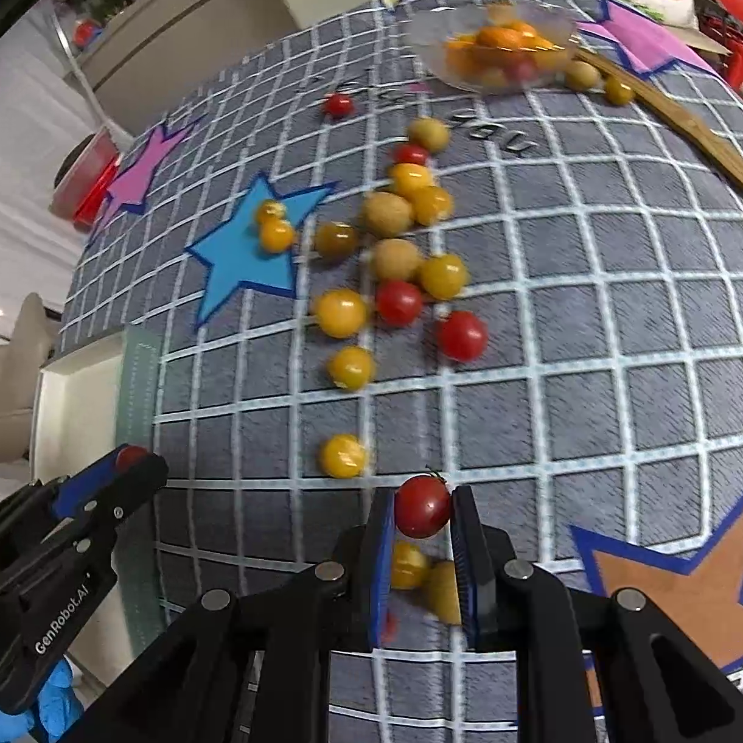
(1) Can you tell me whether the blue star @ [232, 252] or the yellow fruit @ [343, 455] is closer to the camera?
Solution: the yellow fruit
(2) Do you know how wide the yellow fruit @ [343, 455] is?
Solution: ~20 millimeters
